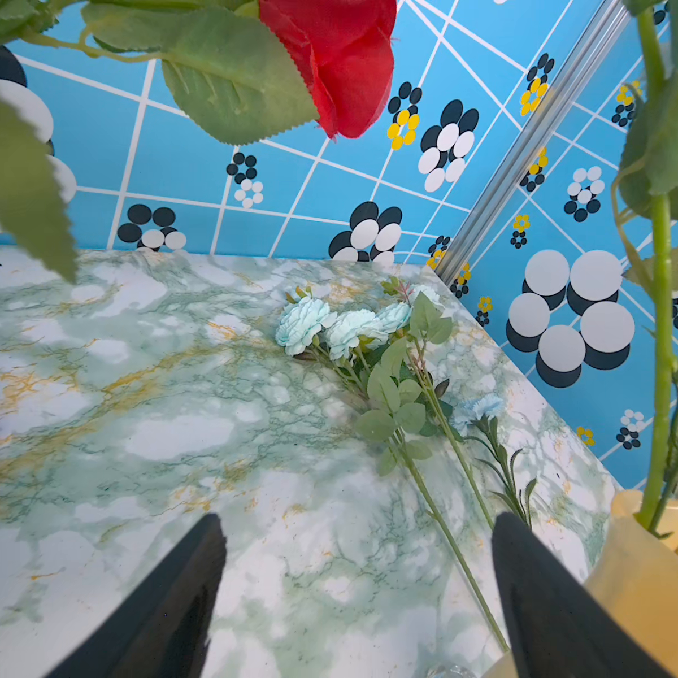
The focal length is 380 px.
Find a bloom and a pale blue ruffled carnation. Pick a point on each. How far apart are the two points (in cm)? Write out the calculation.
Bloom: at (305, 316), depth: about 43.2 cm
Pale blue ruffled carnation: at (357, 323), depth: about 45.2 cm
Offset in the image plane: about 6.1 cm
Depth offset = 45.2 - 43.2 = 2.0 cm
Straight-line distance = sqrt(offset in the image plane^2 + depth offset^2) = sqrt(6.1^2 + 2.0^2) = 6.4 cm
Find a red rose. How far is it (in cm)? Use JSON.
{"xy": [335, 34], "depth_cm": 13.6}
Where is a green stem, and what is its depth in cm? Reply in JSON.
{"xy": [410, 464], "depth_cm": 39.8}
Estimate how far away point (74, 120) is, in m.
0.353
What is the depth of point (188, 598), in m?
0.069
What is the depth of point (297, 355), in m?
0.453
